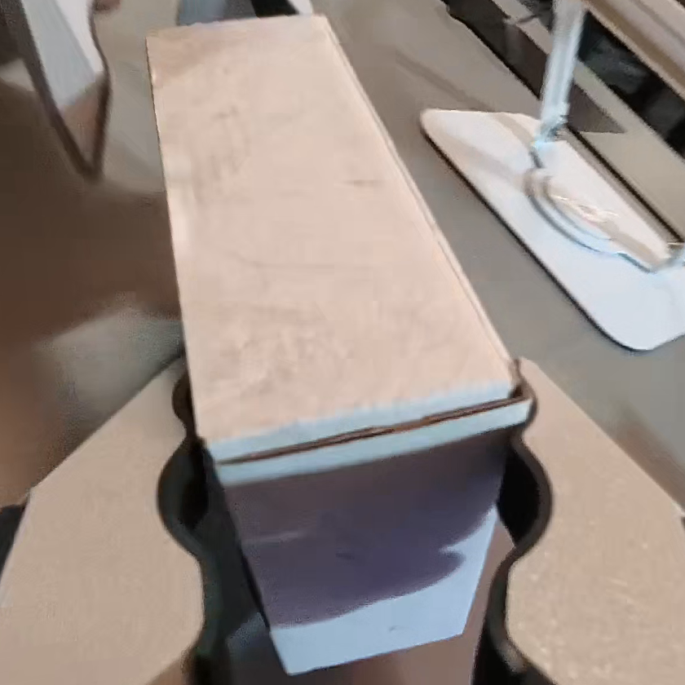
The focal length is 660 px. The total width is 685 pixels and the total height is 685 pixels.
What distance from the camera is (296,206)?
13.6 cm

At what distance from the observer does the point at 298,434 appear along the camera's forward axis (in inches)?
3.94

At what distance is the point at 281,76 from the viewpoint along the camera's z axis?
0.174 meters

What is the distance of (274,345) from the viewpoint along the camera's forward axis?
11.0 centimetres

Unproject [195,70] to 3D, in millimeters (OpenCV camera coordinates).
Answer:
(-37, -68, 178)

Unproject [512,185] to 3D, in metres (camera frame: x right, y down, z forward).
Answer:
(0.118, -0.106, 0.469)

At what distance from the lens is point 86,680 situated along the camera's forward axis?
65 millimetres

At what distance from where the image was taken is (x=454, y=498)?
12.1cm

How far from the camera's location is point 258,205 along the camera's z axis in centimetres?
13.6

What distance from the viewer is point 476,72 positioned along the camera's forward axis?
0.593 metres

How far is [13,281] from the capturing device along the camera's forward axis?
9.48 inches
